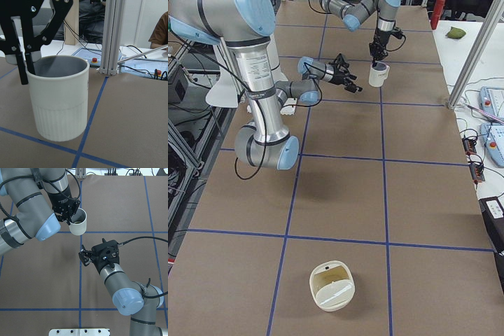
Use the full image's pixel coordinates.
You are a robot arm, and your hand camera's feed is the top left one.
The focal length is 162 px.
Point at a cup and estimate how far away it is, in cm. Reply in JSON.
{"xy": [60, 105], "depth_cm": 20.6}
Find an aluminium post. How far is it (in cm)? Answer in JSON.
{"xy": [111, 35], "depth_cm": 56.9}
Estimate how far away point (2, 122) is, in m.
0.43
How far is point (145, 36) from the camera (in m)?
2.32
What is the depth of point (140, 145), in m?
0.36
